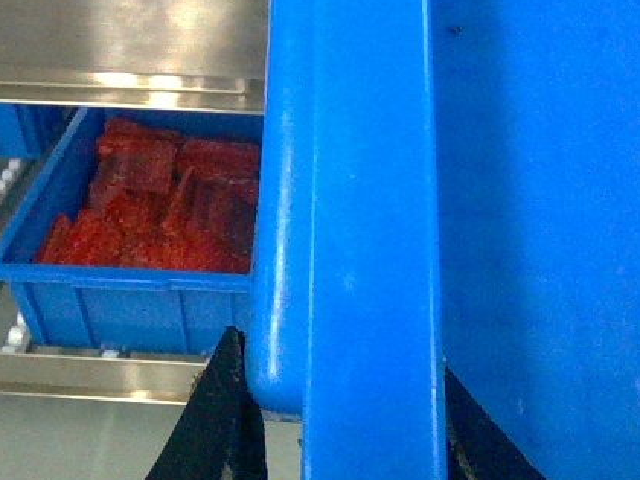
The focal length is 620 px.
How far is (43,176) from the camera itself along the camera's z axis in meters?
0.911

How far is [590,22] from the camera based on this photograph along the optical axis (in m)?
0.271

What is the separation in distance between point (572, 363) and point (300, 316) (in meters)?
0.189

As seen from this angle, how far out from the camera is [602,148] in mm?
257

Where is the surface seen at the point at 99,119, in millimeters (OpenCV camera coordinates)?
(-406, -222, 1096)

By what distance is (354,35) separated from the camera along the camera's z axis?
0.254ft

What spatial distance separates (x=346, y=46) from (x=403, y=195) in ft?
0.068

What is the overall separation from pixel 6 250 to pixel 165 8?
0.524m

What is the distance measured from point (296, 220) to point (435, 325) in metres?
0.020

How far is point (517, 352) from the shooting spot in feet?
0.759

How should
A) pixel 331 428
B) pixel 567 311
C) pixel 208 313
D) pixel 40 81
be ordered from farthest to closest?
pixel 208 313, pixel 40 81, pixel 567 311, pixel 331 428

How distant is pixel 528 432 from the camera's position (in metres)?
0.223

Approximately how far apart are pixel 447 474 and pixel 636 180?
0.216 meters

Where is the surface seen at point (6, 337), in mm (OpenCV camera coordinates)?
(-476, 149, 906)

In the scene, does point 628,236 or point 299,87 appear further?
point 628,236

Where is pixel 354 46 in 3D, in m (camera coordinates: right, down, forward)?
(0.004, -0.024, 0.077)

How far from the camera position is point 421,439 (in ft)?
0.218

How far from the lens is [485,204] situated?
0.247 meters

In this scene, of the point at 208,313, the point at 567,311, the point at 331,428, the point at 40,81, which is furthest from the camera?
the point at 208,313

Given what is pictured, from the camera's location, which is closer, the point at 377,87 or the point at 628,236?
the point at 377,87

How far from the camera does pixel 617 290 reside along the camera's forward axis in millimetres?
241

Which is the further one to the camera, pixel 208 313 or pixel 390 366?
pixel 208 313

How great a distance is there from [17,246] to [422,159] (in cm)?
86.4
